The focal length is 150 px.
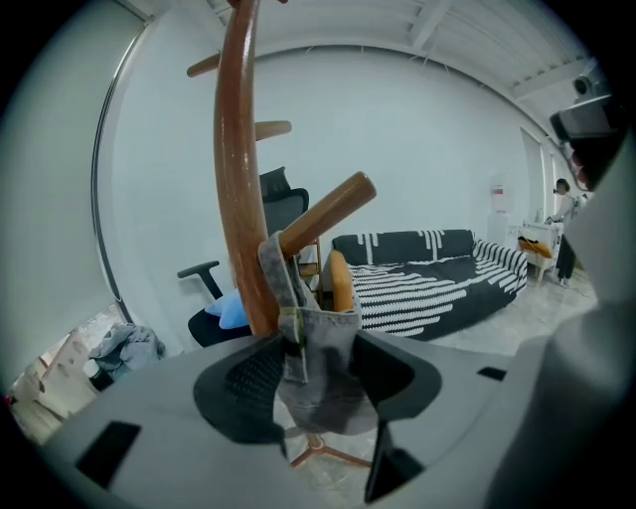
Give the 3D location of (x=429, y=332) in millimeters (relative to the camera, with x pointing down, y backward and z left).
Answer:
(512, -799, -752)

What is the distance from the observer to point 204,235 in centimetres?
89.2

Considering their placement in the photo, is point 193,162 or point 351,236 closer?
point 193,162

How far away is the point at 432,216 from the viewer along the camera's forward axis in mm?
1272

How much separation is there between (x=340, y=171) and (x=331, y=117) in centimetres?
54.6

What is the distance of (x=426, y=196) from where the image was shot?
1230 mm

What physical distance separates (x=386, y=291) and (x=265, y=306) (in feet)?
3.110

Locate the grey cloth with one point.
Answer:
(323, 390)

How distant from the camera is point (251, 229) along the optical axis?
3.75 inches

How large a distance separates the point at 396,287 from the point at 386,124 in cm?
147.3

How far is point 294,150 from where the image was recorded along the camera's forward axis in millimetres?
1199

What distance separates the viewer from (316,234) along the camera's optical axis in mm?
88

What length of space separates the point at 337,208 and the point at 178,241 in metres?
1.004

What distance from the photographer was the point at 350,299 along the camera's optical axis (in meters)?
0.815

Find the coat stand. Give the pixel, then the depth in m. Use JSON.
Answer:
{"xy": [237, 180], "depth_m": 0.083}

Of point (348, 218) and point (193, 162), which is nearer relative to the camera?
point (193, 162)

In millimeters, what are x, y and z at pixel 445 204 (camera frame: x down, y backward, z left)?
(-540, -1231, -1335)

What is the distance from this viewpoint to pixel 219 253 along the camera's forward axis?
1.033 m

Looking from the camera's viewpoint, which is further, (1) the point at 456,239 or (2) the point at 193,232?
(1) the point at 456,239
